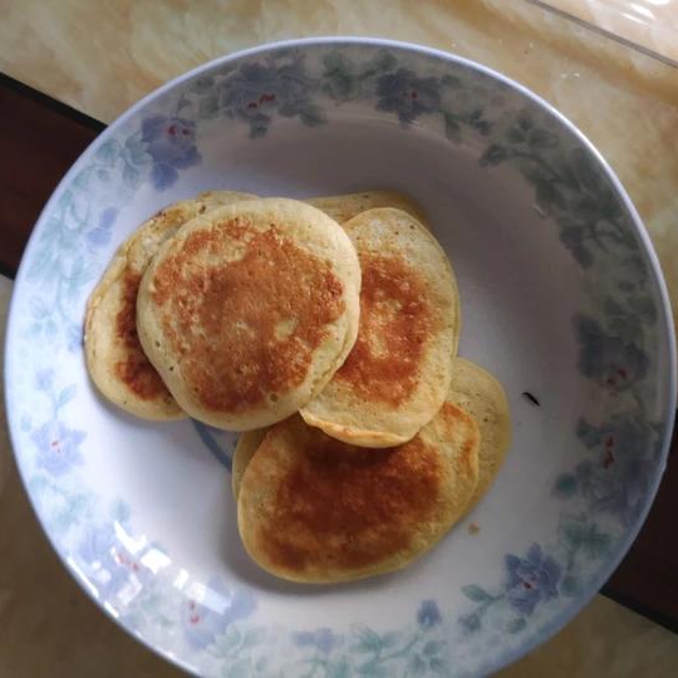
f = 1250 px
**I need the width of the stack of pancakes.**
140 millimetres

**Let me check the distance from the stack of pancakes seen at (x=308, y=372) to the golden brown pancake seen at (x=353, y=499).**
47 millimetres

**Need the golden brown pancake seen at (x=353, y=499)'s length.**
80 millimetres

